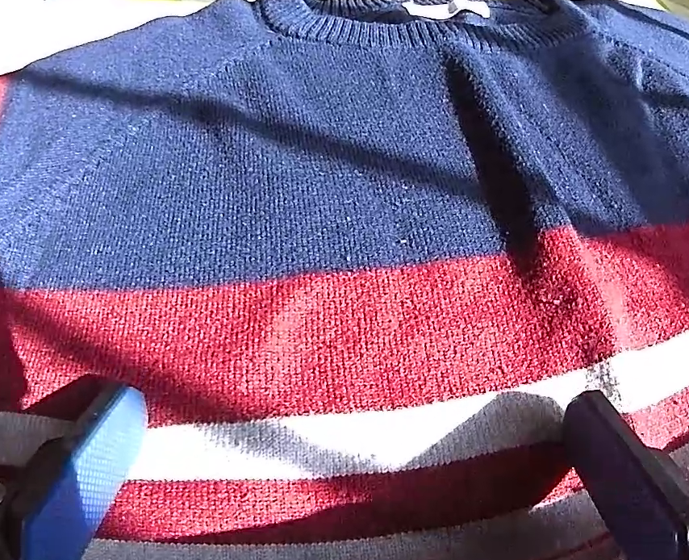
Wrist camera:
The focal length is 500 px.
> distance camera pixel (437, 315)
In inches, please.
4.8
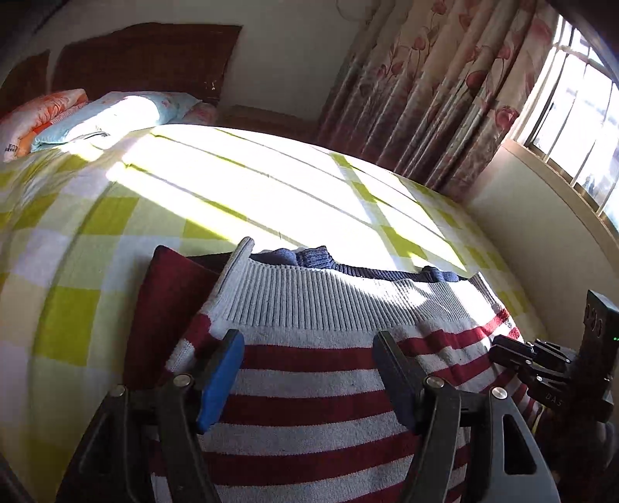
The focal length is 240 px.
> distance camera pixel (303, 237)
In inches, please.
9.1
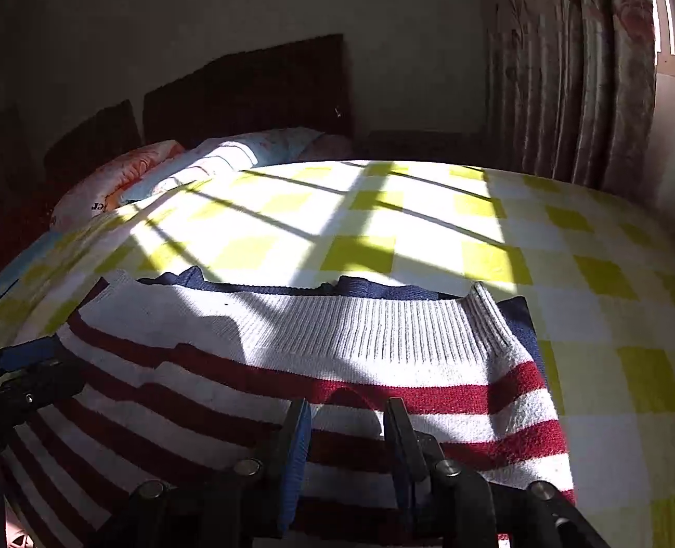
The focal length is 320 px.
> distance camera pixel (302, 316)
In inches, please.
7.6
